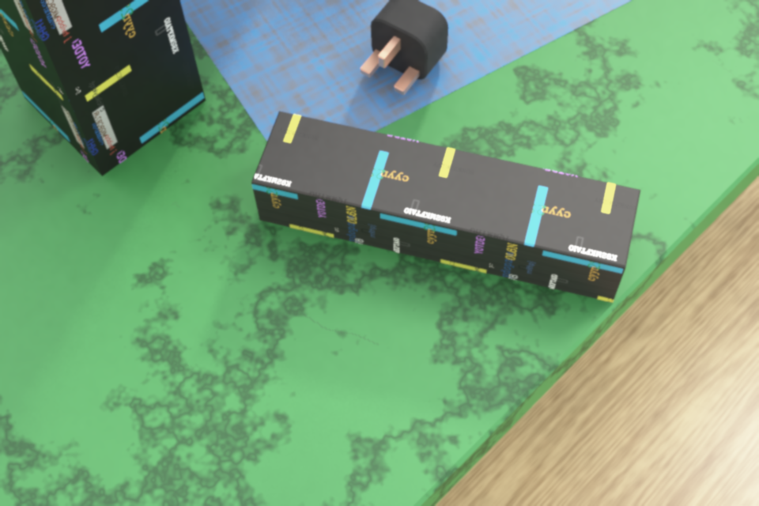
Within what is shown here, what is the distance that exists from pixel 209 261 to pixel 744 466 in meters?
0.98

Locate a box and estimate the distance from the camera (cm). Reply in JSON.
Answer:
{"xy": [447, 205], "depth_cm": 53.2}

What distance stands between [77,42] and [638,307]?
1.08 metres

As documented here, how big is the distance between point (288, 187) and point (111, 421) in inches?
5.44

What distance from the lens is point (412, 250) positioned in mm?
556

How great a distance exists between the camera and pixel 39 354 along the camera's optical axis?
540 mm

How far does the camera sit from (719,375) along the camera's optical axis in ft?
4.63

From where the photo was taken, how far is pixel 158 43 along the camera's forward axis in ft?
1.80

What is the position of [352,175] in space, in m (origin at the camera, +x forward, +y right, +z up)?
(0.541, -0.013, 0.037)

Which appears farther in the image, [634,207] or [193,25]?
[193,25]

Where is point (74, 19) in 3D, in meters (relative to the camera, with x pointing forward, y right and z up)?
(0.497, -0.136, 0.104)

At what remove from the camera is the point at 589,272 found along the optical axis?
1.730 ft

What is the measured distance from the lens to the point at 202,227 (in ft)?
1.88

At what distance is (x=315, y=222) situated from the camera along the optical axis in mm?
559

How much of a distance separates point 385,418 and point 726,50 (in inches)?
11.32

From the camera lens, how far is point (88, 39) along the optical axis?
0.51m

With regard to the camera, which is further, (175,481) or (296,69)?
(296,69)
